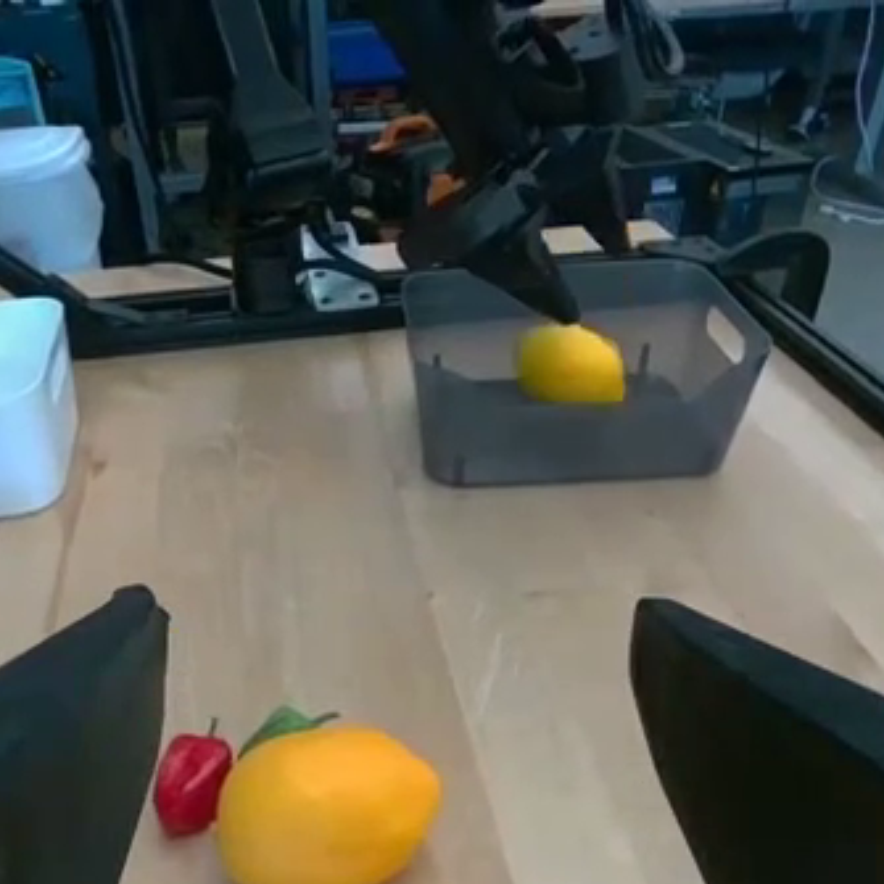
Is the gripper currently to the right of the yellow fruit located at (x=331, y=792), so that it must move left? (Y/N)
Y
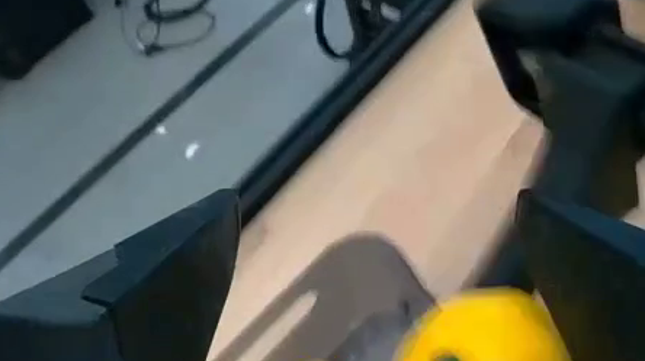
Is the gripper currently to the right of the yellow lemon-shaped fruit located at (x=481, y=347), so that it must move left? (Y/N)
N
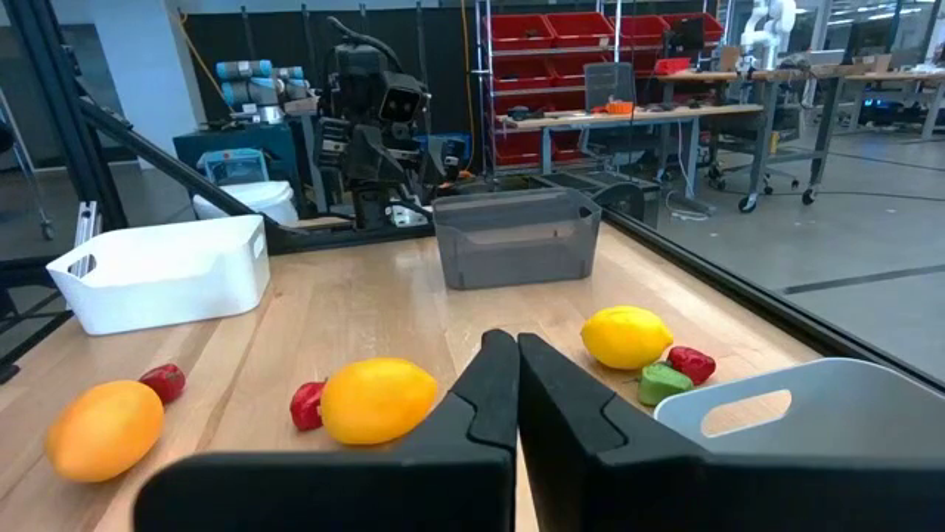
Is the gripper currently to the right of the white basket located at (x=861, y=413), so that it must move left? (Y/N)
N
